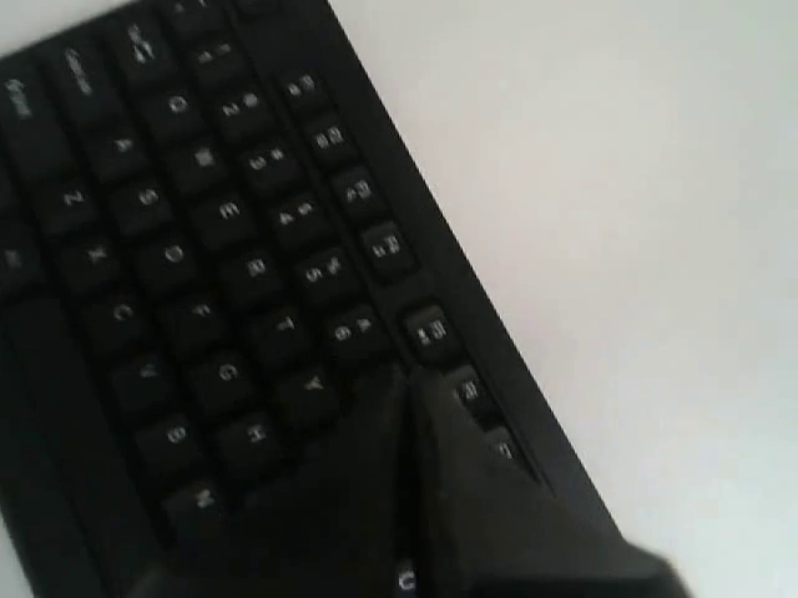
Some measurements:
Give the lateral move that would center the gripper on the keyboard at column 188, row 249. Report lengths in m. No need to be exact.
Left 0.06 m.
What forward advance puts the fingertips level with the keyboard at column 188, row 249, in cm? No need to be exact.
About 6 cm.
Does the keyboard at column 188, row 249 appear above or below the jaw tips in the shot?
Above.
